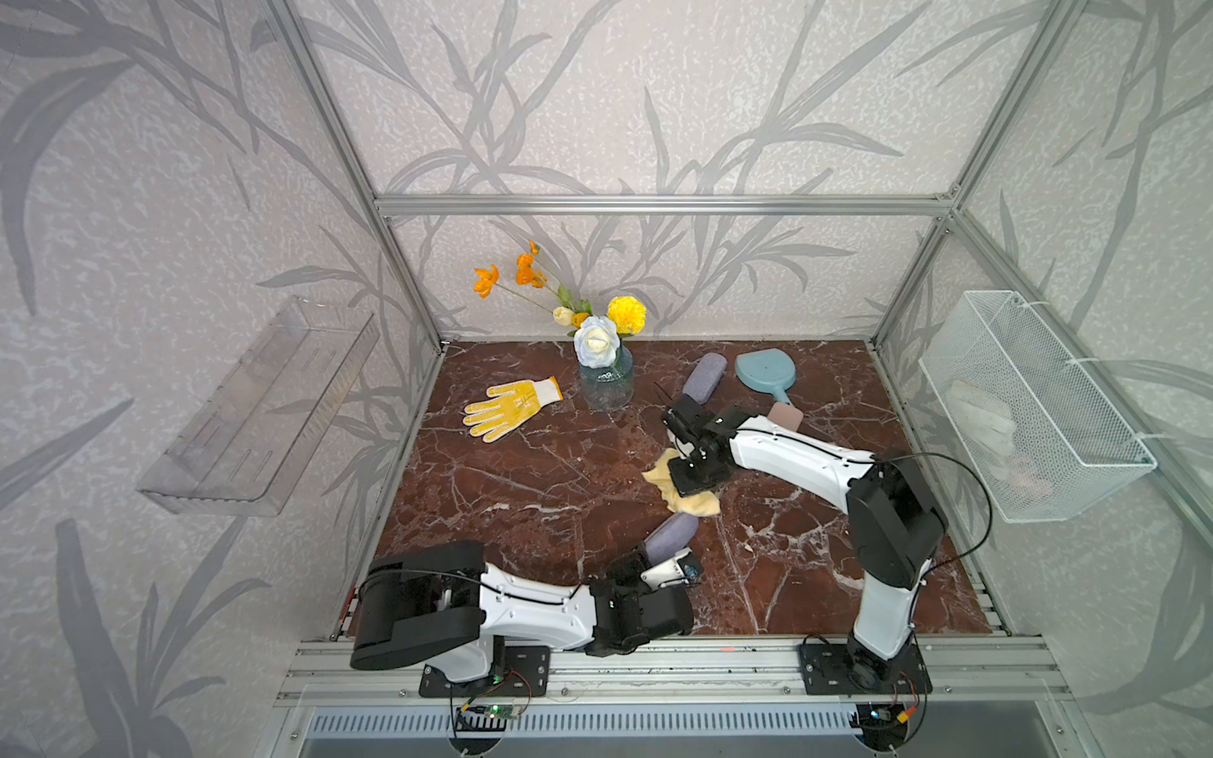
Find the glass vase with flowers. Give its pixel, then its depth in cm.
(606, 365), 78.6 cm
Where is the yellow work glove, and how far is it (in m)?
(508, 405), 1.095 m
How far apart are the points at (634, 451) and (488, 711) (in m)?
0.518
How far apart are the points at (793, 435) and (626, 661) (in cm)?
48.2
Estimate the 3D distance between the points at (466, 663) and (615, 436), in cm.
53.5
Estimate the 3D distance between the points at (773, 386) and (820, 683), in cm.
60.5
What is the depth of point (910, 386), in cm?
116.6
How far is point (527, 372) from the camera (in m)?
1.167
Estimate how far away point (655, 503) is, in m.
0.940
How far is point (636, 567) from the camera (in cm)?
73.6
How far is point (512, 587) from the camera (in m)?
0.490
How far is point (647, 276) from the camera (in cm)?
113.0
